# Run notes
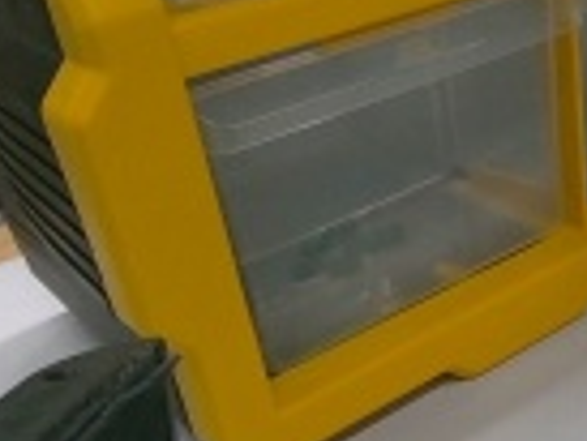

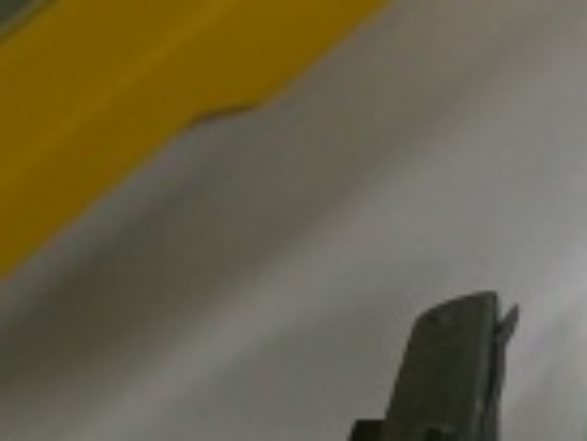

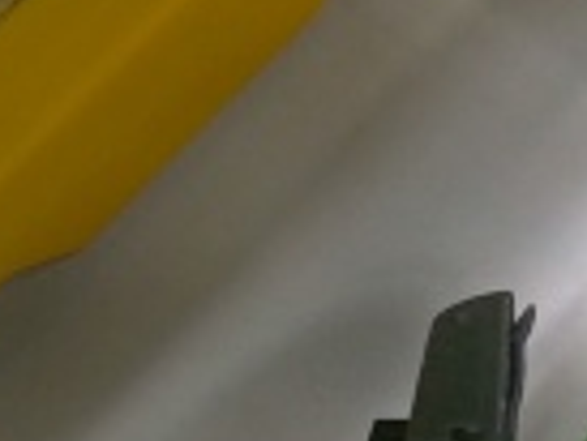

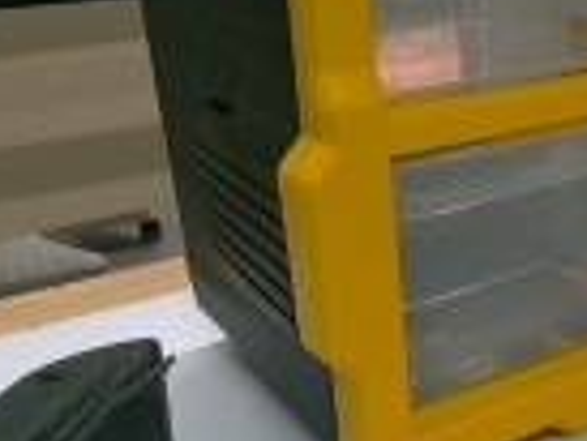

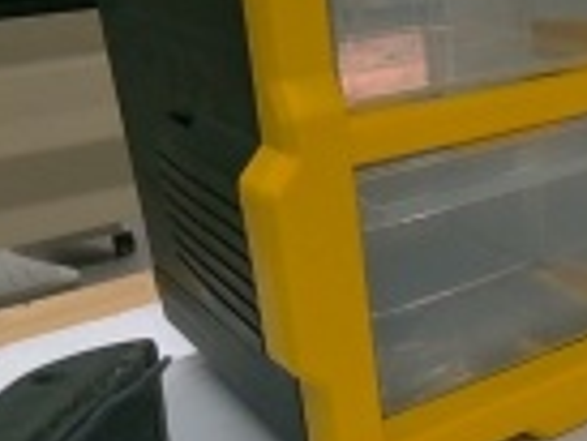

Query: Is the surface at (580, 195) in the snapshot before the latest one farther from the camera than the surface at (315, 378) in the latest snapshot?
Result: yep
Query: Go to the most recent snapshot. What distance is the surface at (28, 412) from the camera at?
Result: 8.3 cm
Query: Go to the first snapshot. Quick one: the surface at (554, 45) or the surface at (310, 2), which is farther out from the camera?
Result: the surface at (554, 45)
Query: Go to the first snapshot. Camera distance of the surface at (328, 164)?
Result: 24.5 cm
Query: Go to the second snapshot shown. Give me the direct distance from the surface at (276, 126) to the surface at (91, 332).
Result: 3.8 cm
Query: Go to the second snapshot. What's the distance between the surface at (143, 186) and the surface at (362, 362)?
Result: 4.2 cm
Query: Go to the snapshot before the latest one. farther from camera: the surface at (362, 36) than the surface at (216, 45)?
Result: nope
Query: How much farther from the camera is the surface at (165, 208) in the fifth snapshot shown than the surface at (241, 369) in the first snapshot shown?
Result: 11.6 cm
